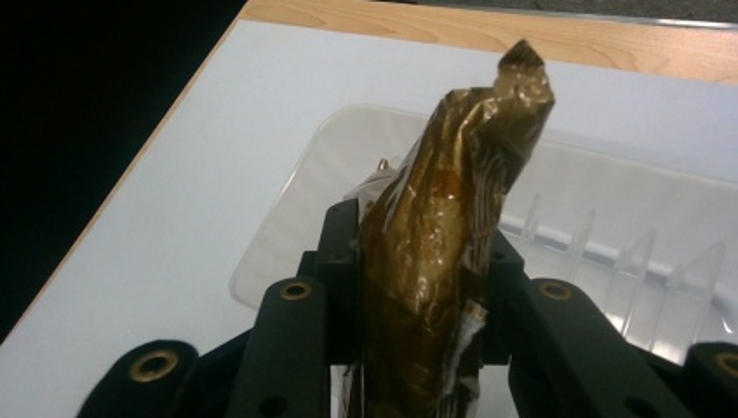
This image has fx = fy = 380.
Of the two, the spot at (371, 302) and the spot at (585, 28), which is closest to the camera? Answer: spot at (371, 302)
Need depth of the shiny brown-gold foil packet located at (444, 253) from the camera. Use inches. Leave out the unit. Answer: 2.8
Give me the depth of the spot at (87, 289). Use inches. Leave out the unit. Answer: 13.8
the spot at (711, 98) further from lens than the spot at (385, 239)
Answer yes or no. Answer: Yes.
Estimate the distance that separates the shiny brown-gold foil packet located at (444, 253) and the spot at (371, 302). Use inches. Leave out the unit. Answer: 0.7
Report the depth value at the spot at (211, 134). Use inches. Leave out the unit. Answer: 14.9
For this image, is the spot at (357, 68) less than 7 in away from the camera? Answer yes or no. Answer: No.
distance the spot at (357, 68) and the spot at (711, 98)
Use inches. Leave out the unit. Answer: 10.3
